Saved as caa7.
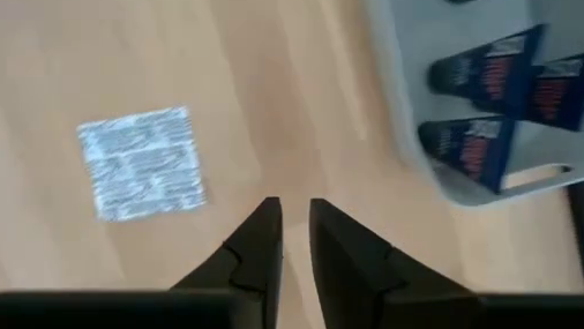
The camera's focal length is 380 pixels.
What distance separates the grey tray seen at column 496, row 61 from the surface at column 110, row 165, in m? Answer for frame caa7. 0.287
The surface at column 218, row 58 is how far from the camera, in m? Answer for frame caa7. 0.291
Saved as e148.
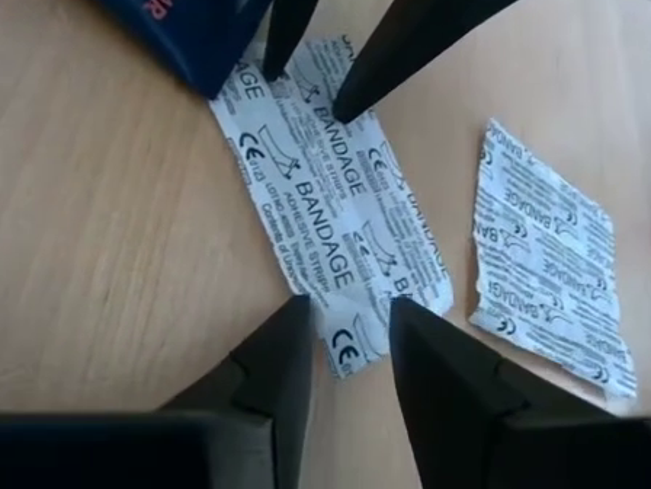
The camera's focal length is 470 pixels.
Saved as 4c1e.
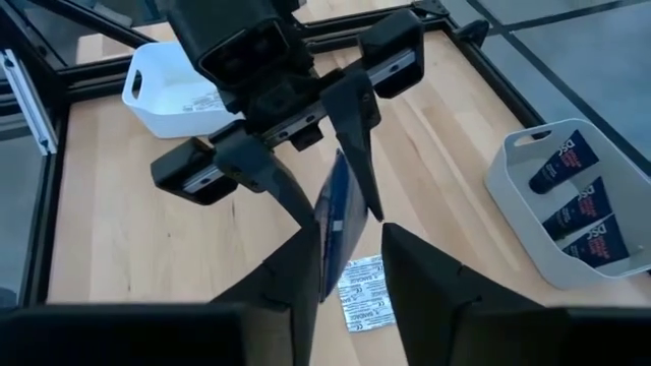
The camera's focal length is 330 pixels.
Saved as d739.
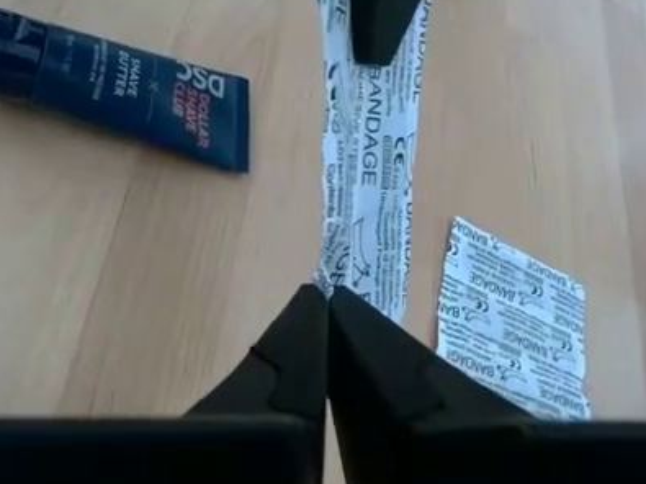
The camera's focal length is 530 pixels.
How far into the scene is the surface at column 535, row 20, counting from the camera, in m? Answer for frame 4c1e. 2.136
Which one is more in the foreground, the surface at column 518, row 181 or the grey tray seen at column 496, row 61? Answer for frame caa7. grey tray seen at column 496, row 61
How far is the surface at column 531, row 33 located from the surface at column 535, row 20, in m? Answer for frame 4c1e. 0.160
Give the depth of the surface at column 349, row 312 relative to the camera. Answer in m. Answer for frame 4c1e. 0.385
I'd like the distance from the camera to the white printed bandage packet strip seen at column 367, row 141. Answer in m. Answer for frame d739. 0.124
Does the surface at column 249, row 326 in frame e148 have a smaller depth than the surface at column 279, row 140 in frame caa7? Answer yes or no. yes
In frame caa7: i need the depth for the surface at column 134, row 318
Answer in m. 0.034
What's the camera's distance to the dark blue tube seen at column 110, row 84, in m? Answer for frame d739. 0.179
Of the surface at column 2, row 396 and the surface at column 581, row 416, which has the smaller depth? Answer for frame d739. surface at column 2, row 396
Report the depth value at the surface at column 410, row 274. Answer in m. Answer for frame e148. 0.135
